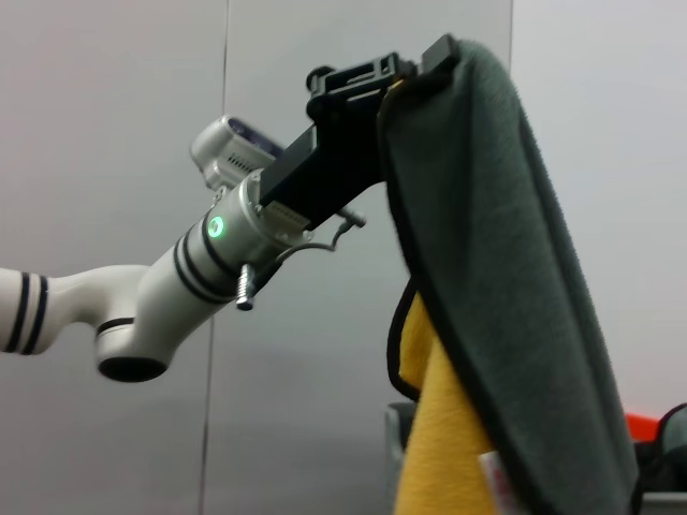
Tell me if the point at (581,117) is nearer to the camera than 0.4 m.
Answer: nope
Is the point at (62,485) more in the foreground than the point at (403,24)?
Answer: yep
Range to the point at (581,178) (metres)?
Answer: 0.780
